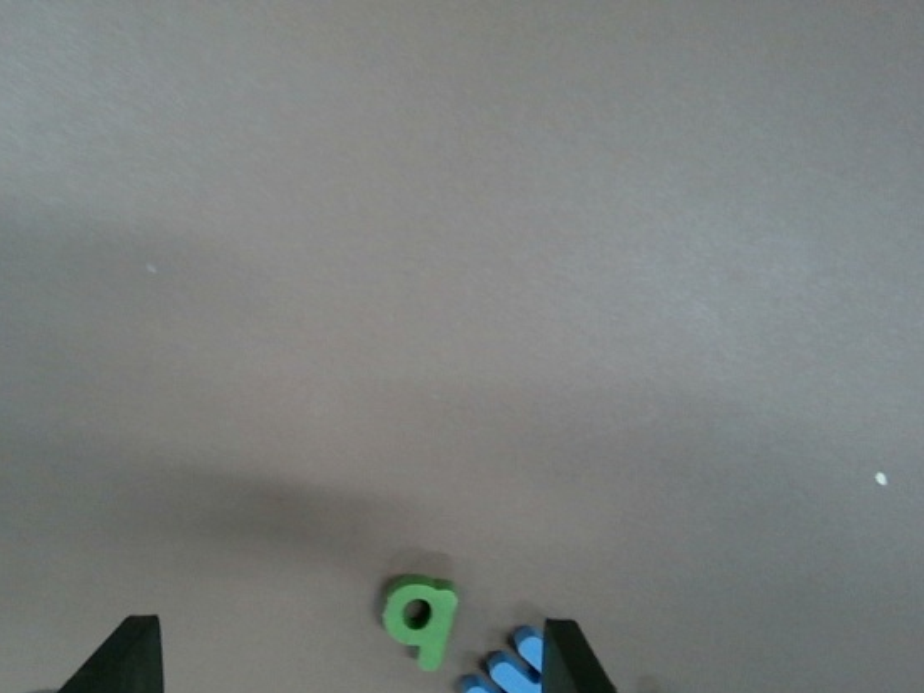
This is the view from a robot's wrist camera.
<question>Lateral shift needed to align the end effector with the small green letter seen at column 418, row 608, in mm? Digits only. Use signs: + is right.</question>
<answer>19</answer>
